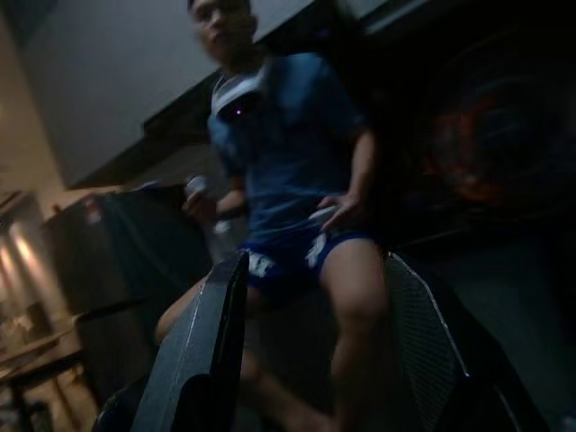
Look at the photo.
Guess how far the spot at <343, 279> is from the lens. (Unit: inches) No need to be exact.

Roughly 29 in from the viewpoint.

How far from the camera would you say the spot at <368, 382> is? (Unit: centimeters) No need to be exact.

Roughly 67 cm from the viewpoint.

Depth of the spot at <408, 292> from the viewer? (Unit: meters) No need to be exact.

0.09 m or so.

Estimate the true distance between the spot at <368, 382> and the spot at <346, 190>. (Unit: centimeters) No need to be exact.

I'd say 47 cm.

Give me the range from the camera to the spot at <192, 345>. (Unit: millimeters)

Approximately 71 mm.

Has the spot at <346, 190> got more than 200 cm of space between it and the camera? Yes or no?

no

